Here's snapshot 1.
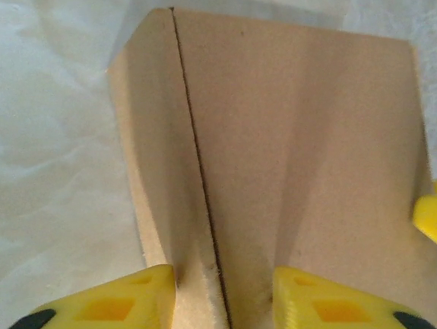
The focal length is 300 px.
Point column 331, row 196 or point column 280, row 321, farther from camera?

point column 331, row 196

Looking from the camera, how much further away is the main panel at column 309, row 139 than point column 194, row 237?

2.7 centimetres

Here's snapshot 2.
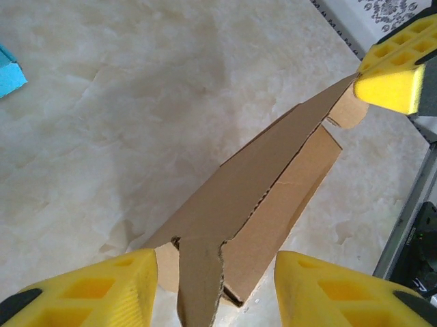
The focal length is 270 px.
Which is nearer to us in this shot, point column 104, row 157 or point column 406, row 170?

point column 104, row 157

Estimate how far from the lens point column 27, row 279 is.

22.7 centimetres

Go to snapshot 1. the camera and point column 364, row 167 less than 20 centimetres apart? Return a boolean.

true

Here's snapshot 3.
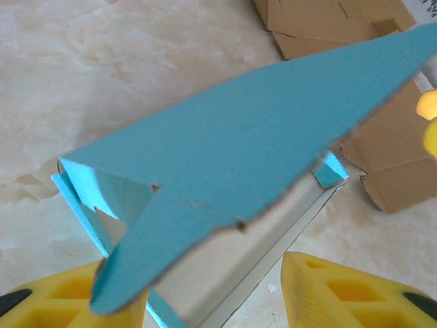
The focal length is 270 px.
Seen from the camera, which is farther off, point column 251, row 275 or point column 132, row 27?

point column 132, row 27

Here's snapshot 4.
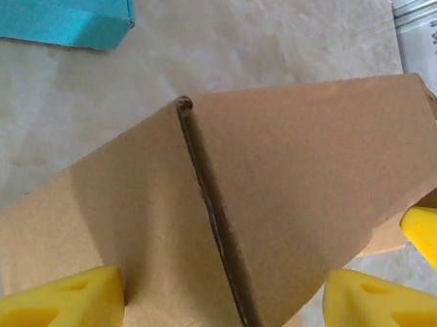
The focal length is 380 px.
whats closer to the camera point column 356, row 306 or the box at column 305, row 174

point column 356, row 306

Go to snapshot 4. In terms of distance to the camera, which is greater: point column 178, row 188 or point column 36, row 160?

point column 36, row 160

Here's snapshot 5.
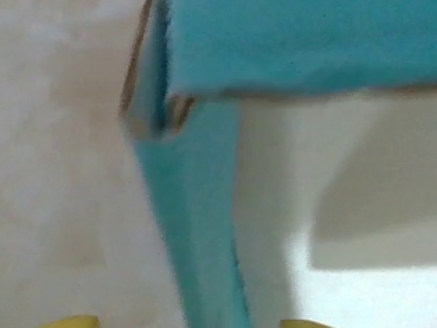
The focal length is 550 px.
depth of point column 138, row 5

24.6 centimetres

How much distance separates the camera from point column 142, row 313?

17.4 centimetres

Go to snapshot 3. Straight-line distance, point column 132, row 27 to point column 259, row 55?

14.5 centimetres

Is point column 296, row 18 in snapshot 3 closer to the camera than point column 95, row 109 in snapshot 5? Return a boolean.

false

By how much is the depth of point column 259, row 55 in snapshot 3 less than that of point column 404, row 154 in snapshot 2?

20.6 centimetres

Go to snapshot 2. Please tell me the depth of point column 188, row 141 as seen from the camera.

33.5 centimetres

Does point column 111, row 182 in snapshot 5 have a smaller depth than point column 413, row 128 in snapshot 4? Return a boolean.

false

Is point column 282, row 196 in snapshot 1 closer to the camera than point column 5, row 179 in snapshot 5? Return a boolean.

true

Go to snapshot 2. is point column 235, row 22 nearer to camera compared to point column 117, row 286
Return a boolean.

false

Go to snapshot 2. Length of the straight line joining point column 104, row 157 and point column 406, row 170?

53.0 centimetres

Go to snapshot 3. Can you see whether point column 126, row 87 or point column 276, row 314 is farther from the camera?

point column 126, row 87

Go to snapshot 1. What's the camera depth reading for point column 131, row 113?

10.5 centimetres

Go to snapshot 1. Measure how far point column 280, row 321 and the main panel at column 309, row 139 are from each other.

6.2 centimetres

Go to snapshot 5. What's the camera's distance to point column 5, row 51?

24.2 centimetres

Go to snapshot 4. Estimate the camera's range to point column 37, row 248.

13.8 centimetres

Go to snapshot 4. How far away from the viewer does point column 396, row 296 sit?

7.5 centimetres

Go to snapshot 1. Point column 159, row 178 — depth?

9.5 centimetres

